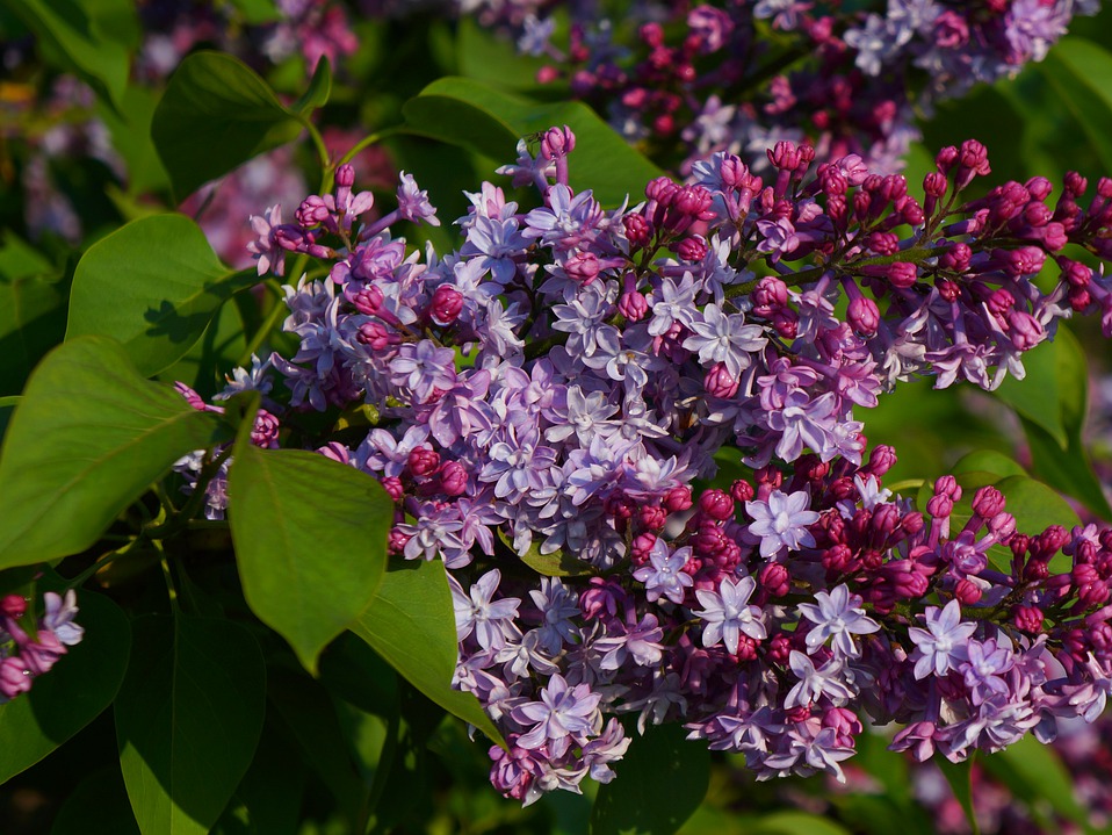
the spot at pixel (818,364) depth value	12.1 inches
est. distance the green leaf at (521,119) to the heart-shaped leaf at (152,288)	3.4 inches
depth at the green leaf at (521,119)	14.6 inches
